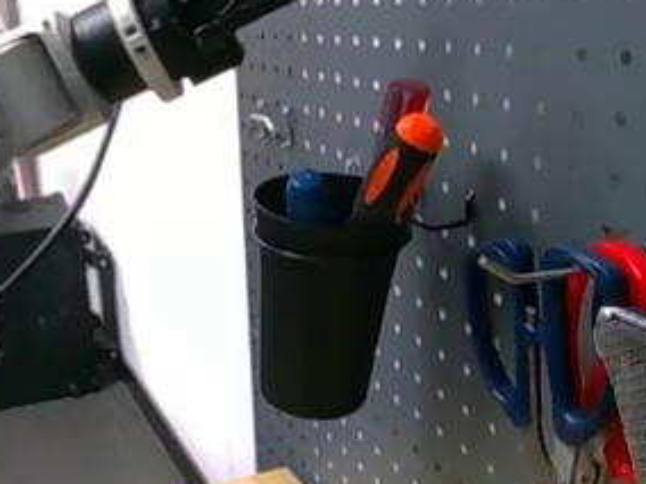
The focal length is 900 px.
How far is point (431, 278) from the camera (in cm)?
49.6
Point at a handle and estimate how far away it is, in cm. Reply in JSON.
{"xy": [512, 253], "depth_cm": 36.6}
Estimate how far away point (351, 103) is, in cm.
55.0
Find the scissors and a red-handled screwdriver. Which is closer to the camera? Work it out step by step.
Scissors: pixel (544, 332), depth ≈ 33.2 cm
Red-handled screwdriver: pixel (392, 189), depth ≈ 40.8 cm
Compare the depths: 33.2 < 40.8
Closer: scissors
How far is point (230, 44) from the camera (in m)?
0.430
